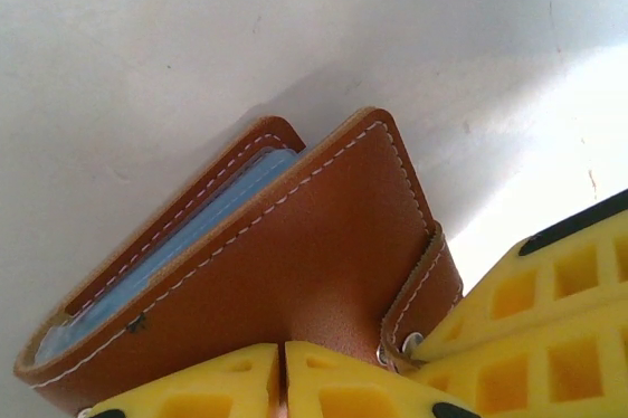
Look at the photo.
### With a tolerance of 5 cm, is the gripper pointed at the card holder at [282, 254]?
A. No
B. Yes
B.

